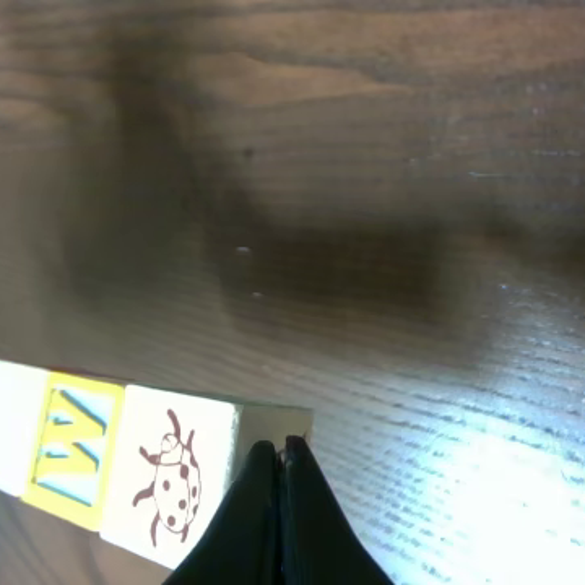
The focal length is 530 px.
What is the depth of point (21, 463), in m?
0.122
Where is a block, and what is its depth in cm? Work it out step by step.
Position in the image: (117, 454)
Opposite edges: (120, 545), (145, 388)
Size in the image = √((145 − 120)² + (545 − 388)²) = 159 px
Physical size ≈ 3.1 cm
Distance = focal length × physical size / size in the image = 530 × 3.1 / 159 = 10.3 cm
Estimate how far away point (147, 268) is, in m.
0.232
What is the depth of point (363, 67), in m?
0.160
